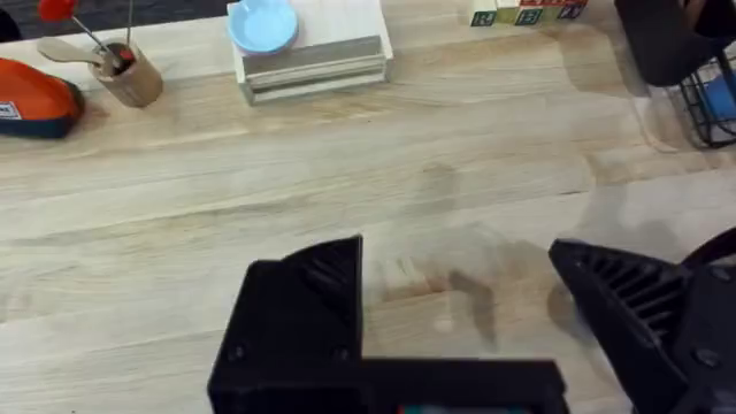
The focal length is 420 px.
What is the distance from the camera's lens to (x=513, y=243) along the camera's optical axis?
19.31 inches

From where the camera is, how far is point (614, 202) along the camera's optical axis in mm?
506

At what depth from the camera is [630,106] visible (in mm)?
542

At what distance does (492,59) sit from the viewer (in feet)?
1.83

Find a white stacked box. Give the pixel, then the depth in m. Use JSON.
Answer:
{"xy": [313, 56], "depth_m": 0.506}

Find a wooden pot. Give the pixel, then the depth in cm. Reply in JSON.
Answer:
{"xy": [130, 76], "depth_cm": 48.3}

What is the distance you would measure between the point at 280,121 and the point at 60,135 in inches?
10.43

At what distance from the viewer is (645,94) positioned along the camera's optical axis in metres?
0.55

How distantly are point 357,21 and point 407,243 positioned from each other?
275 millimetres

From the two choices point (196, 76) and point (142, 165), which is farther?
point (196, 76)

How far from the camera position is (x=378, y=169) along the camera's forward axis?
513 millimetres

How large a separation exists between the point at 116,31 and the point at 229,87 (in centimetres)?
15.9

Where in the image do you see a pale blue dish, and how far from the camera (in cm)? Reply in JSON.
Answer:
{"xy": [263, 27], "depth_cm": 48.7}

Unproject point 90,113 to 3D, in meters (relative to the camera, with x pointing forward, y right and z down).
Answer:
(0.527, -0.346, -0.124)

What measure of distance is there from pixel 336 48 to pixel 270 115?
11.6 cm

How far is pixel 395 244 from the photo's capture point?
0.49 metres

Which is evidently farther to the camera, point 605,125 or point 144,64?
point 605,125

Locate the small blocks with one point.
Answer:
[527, 15]

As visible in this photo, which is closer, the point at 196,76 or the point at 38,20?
the point at 196,76

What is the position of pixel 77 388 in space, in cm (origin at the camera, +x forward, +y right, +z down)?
(44.2, -30.3, 18.7)

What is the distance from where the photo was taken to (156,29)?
563 millimetres
